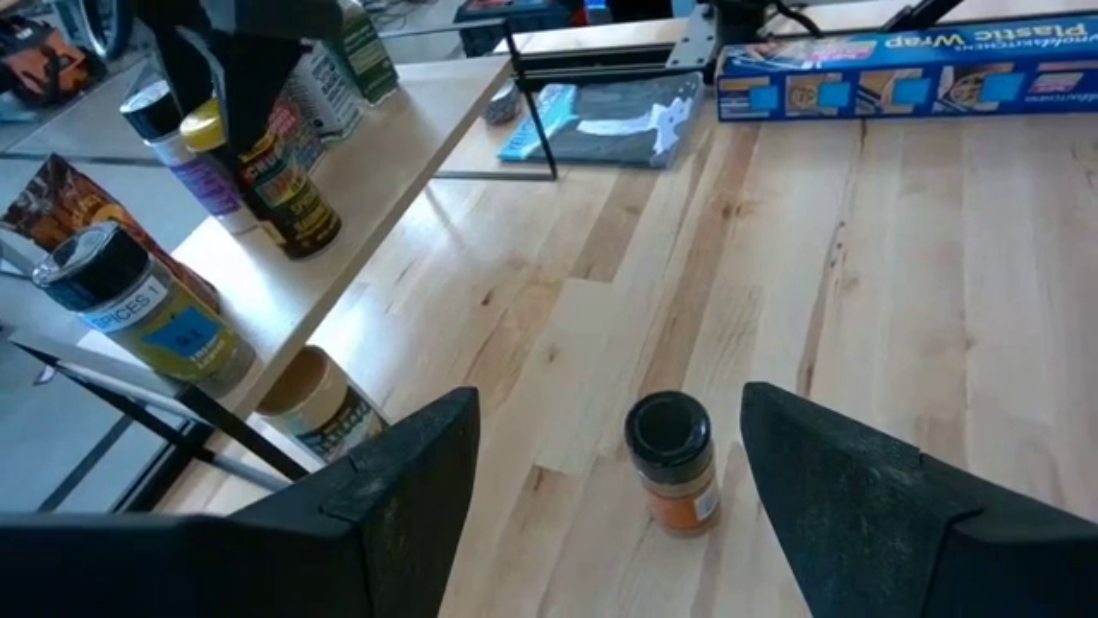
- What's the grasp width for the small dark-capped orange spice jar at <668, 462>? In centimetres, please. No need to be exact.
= 4
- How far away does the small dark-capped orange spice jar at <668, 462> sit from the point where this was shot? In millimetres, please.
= 278
